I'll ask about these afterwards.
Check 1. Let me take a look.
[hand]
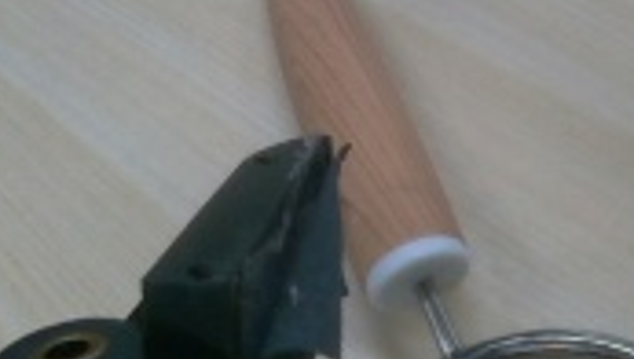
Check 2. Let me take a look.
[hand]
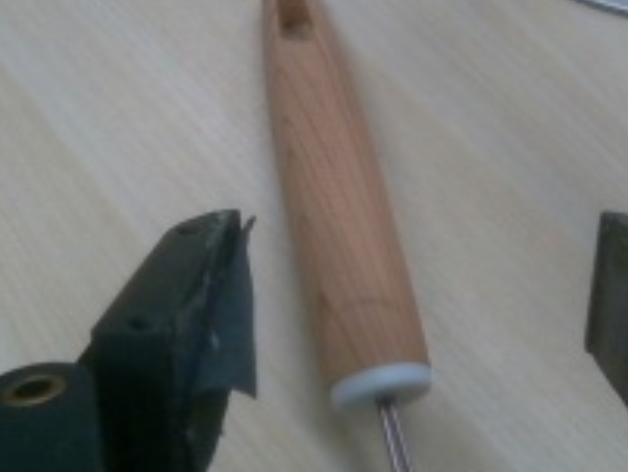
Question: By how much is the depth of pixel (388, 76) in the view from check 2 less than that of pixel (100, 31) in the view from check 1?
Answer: 5.0 cm

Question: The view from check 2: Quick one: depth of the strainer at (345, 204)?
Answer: 14.7 cm

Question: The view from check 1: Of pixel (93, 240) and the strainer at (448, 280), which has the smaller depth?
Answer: the strainer at (448, 280)

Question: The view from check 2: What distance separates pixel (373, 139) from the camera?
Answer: 18.0 cm

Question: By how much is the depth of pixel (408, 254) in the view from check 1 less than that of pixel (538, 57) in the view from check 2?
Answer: 4.8 cm

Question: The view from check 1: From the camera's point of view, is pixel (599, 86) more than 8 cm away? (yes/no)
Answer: yes

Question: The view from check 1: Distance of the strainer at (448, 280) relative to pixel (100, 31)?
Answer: 13.8 cm

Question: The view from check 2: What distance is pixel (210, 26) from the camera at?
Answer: 19.7 cm

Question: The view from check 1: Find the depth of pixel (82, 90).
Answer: 22.6 cm

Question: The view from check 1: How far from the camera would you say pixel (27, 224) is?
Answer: 20.3 cm

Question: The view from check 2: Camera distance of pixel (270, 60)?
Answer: 17.6 cm

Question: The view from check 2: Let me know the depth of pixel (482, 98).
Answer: 18.4 cm

